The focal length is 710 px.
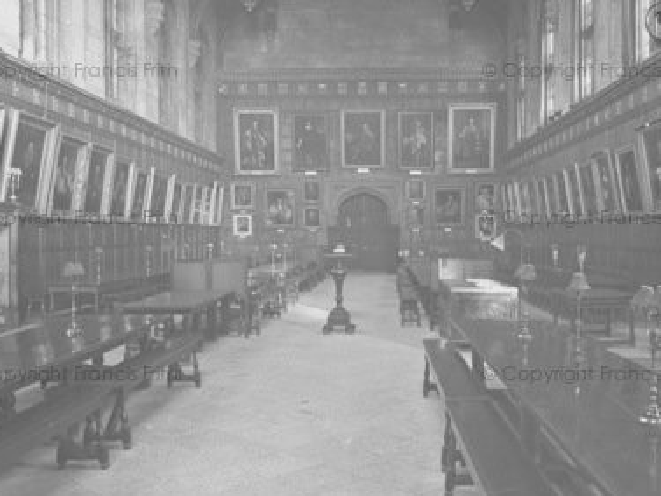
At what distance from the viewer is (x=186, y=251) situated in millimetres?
20289

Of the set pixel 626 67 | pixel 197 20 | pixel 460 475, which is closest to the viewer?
pixel 460 475

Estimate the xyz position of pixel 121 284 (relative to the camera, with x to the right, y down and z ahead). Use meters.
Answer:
(-3.85, 0.67, 13.29)

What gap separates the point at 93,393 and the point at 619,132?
10.9 metres

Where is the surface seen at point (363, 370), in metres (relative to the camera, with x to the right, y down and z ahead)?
(0.37, 1.34, 7.80)

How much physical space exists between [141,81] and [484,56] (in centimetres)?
1289

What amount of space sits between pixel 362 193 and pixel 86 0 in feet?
42.9

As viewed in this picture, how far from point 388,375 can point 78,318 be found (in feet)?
10.5

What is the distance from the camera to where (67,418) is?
172 inches

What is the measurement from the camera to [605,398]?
10.8 ft

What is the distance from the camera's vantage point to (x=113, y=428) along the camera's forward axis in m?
5.07

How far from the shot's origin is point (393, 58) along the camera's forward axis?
2484 cm

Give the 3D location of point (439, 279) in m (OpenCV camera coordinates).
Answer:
(2.02, 0.58, 13.06)

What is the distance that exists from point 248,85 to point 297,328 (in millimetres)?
15490

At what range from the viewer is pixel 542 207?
731 inches

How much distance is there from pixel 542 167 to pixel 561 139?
1.92 meters

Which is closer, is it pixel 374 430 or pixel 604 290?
pixel 374 430

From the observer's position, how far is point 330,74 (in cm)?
2474

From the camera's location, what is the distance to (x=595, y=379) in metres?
3.72

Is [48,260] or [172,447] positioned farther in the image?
[48,260]

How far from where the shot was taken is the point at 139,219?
1673 centimetres

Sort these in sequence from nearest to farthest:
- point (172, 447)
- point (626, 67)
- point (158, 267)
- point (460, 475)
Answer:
1. point (460, 475)
2. point (172, 447)
3. point (626, 67)
4. point (158, 267)

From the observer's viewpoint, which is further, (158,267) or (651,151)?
(158,267)
